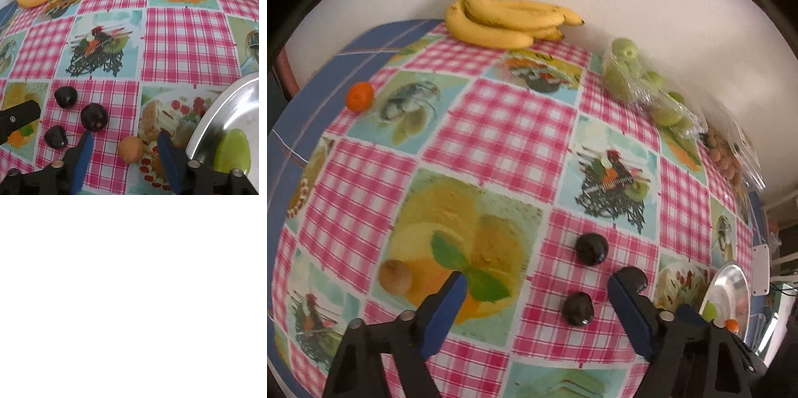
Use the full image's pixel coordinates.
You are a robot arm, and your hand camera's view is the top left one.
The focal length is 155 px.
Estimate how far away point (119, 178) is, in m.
0.14
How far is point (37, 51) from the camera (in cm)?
23.4
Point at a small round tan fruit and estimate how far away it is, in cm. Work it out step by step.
Position in the image: (130, 148)
Endpoints: (117, 151), (145, 147)
Apparent size = √((145 - 117)² + (151 - 147)²) = 28 px
Real size ≈ 2.5 cm
Depth = focal length × real size / apparent size = 155 × 2.5 / 28 = 13.8 cm
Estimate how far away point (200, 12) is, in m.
0.18
